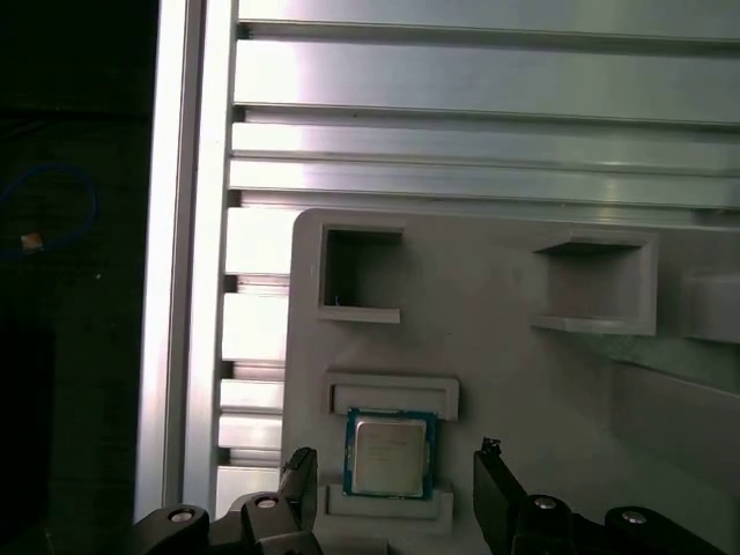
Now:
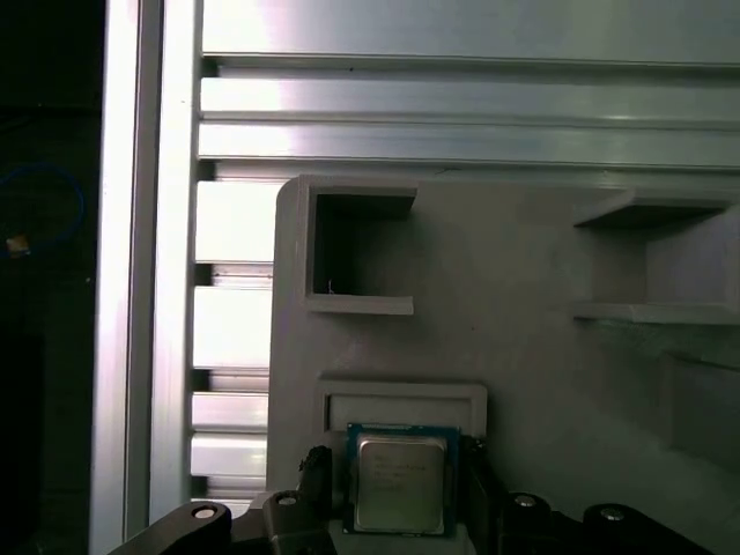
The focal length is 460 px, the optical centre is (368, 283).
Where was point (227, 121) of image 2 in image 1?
[253, 158]
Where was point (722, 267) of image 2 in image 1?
[639, 291]
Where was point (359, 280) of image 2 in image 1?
[359, 292]
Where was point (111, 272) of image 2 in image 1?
[156, 281]
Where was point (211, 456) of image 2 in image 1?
[235, 432]
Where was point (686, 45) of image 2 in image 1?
[631, 105]
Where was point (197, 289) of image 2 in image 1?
[226, 296]
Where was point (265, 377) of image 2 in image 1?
[281, 369]
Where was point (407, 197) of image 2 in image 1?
[396, 233]
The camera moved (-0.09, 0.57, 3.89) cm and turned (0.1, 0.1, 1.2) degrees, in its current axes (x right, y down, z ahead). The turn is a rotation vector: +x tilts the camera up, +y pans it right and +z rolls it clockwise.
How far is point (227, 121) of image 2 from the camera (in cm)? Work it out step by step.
In image 1: (253, 158)
Lens distortion: small
With the camera's turn undone = (253, 158) rotated by (-0.1, -0.1, -1.2) degrees = (250, 161)
Parallax in y = 161 - 121 = 40 px
Pixels from centre = 161 - 283 = -122 px
Depth = (focal length · move down - pixels from centre · move ahead) / parallax = (460 · 0.57 - (-122) · 3.89) / 40 = (262.2 - (-474.58)) / 40 = 736.78 / 40 = 18.4 cm
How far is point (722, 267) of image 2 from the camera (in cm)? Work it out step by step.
In image 1: (639, 291)
Lens distortion: small
With the camera's turn undone = (639, 291) rotated by (-0.1, -0.1, -1.2) degrees = (638, 286)
Parallax in x = 638 - 722 = -84 px
Pixels from centre = 638 - 368 = 270 px
Depth = (focal length · move right - pixels from centre · move ahead) / parallax = (460 · (-0.09) - 270 · 3.89) / (-84) = (-41.4 - 1050.3) / (-84) = -1091.7 / (-84) = 13.0 cm
